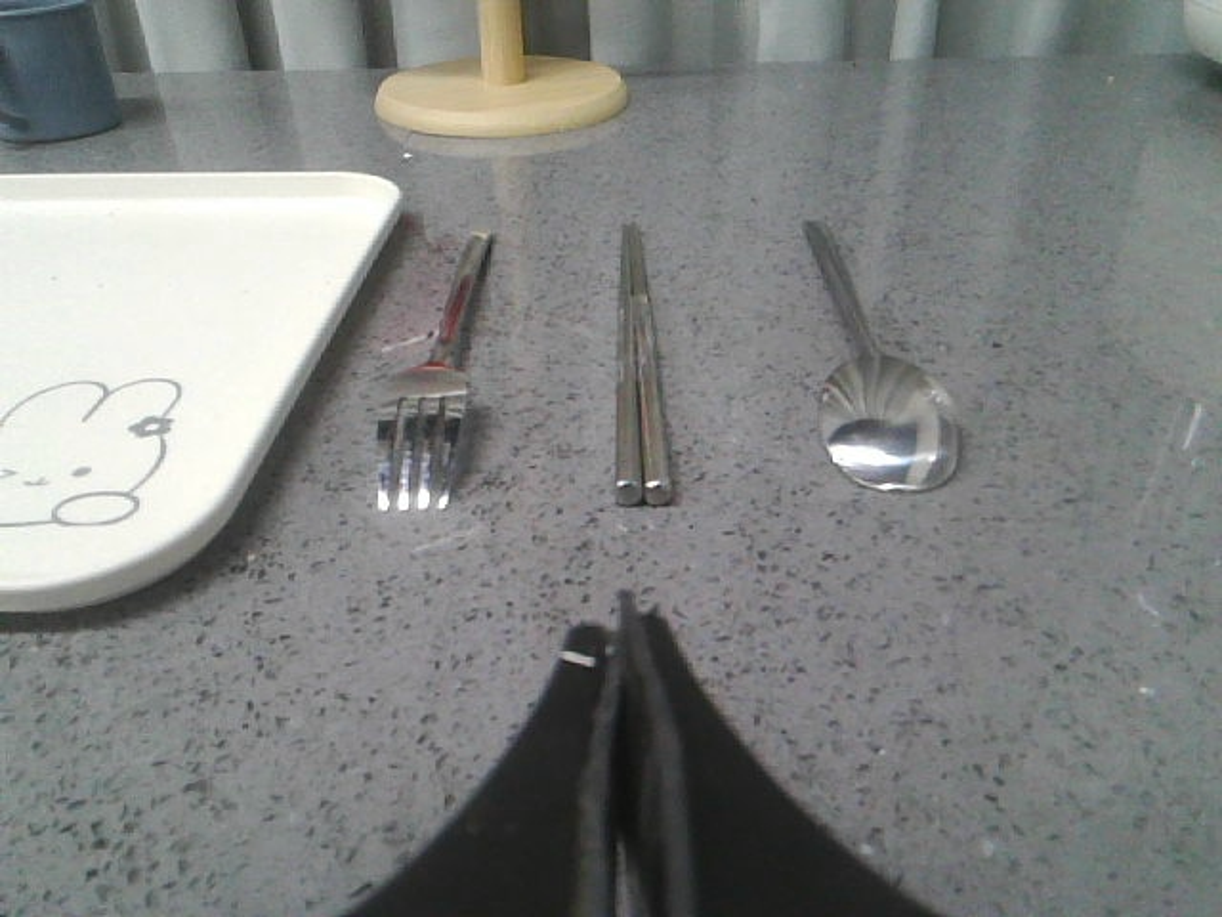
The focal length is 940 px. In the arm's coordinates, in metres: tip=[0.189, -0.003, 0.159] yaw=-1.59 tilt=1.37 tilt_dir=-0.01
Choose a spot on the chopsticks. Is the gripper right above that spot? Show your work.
Chopsticks: at (640, 365)
Spot straight below the gripper: below the image
Gap right in the image ≈ 0.004 m
Gap up in the image ≈ 0.177 m
Image right, in the arm's axes = (cos(yaw), sin(yaw)) = (cos(-1.59), sin(-1.59)) = (-0.019, -1.000)
Image up, in the arm's axes = (-sin(yaw), cos(yaw)) = (1.000, -0.019)
Move = gap right * image right + gap up * image up = 0.004 * (-0.019, -1.000) + 0.177 * (1.000, -0.019) = (0.177, -0.007) m
Goal = tip + move = (0.189, -0.003) + (0.177, -0.007) = (0.366, -0.010) m
Length of the move = sqrt(0.177^2 + (-0.007)^2) = 0.177 m
Lined up (within 0.02 m)? 0.177 >= 0.02, so no
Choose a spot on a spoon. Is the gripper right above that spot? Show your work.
Spoon: at (877, 381)
Spot straight below the gripper: below the image
Gap right in the image ≈ 0.074 m
Gap up in the image ≈ 0.165 m
Image right, in the arm's axes = (cos(yaw), sin(yaw)) = (cos(-1.59), sin(-1.59)) = (-0.019, -1.000)
Image up, in the arm's axes = (-sin(yaw), cos(yaw)) = (1.000, -0.019)
Move = gap right * image right + gap up * image up = 0.074 * (-0.019, -1.000) + 0.165 * (1.000, -0.019) = (0.164, -0.077) m
Goal = tip + move = (0.189, -0.003) + (0.164, -0.077) = (0.353, -0.080) m
Length of the move = sqrt(0.164^2 + (-0.077)^2) = 0.181 m
Lined up (within 0.02 m)? 0.181 >= 0.02, so no
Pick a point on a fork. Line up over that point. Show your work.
Fork: at (432, 392)
Spot straight below the gripper: below the image
Gap right in the image ≈ -0.054 m
Gap up in the image ≈ 0.143 m
Image right, in the arm's axes = (cos(yaw), sin(yaw)) = (cos(-1.59), sin(-1.59)) = (-0.019, -1.000)
Image up, in the arm's axes = (-sin(yaw), cos(yaw)) = (1.000, -0.019)
Move = gap right * image right + gap up * image up = -0.054 * (-0.019, -1.000) + 0.143 * (1.000, -0.019) = (0.144, 0.051) m
Goal = tip + move = (0.189, -0.003) + (0.144, 0.051) = (0.333, 0.048) m
Length of the move = sqrt(0.144^2 + 0.051^2) = 0.153 m
Lined up to begin with (within 0.02 m)? 0.153 >= 0.02, so no
